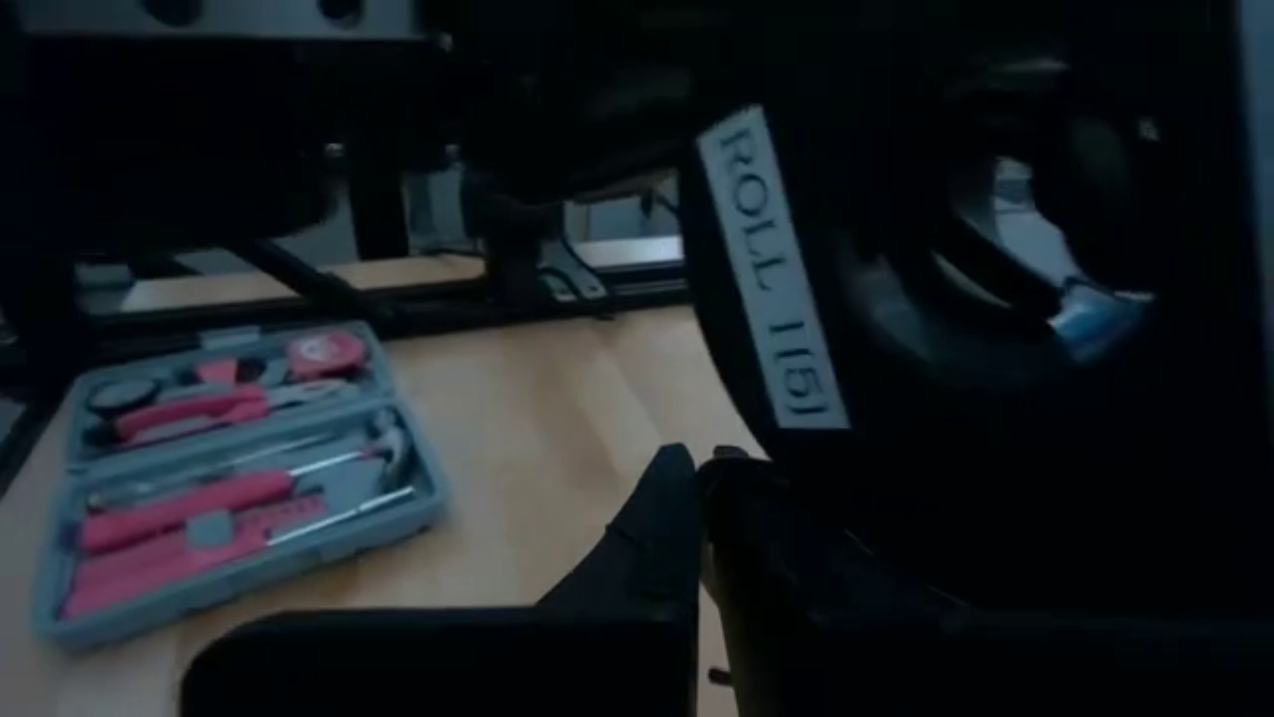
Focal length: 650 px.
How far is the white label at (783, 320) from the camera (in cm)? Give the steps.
True size ≈ 4.1 cm
Endpoints: (728, 120), (814, 429)
Size in the image = √((814 − 728)² + (429 − 120)²) = 321 px
Depth = focal length × true size ÷ size in the image = 650 × 4.1 ÷ 321 = 8.3 cm
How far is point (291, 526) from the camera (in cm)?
37.7
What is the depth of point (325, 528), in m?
0.373
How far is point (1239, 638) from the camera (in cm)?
3.5
